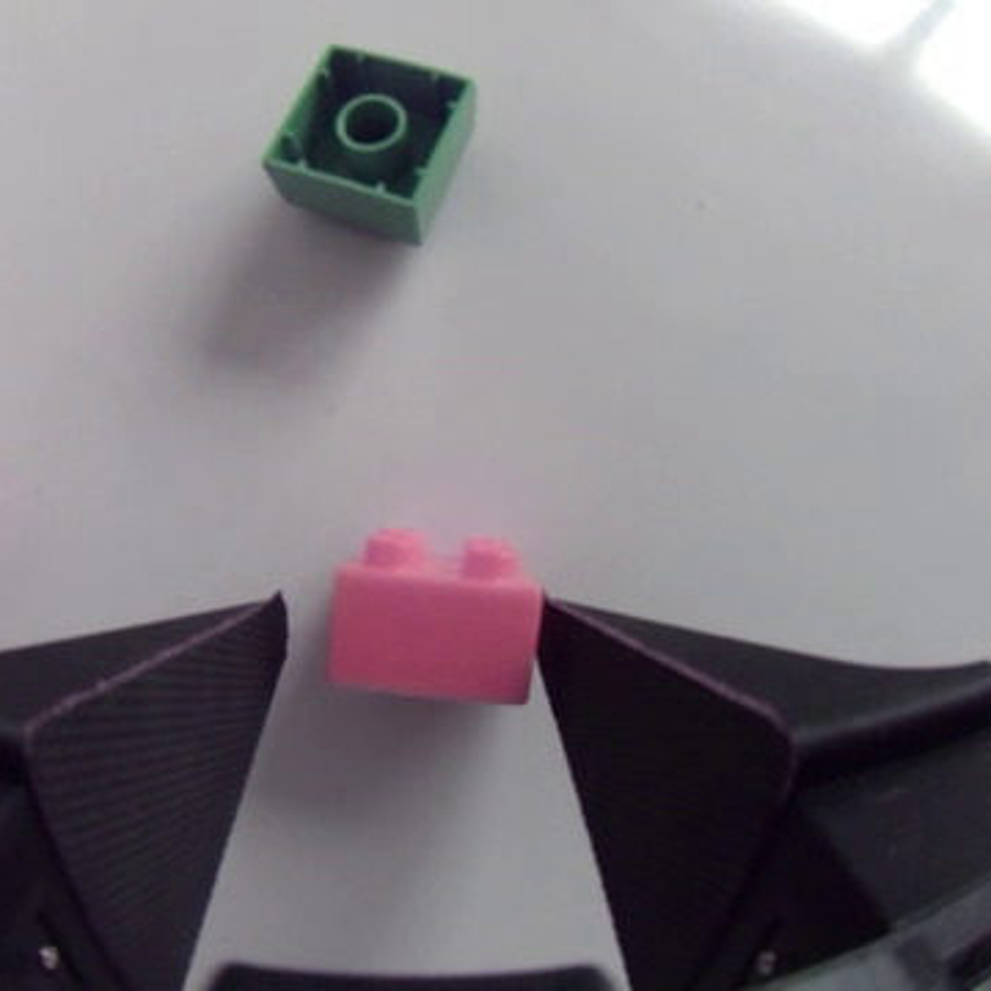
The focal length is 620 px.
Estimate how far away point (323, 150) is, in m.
0.119
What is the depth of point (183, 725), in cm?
6.7
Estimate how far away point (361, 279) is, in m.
0.127
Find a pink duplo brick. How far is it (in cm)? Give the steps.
Pixel: (436, 631)
Endpoints: (332, 605), (538, 626)
Size in pixels = √((538 − 332)² + (626 − 605)²) = 207 px
Physical size ≈ 3.1 cm
Distance from the camera = focal length × physical size ÷ size in pixels = 620 × 3.1 ÷ 207 = 9.3 cm
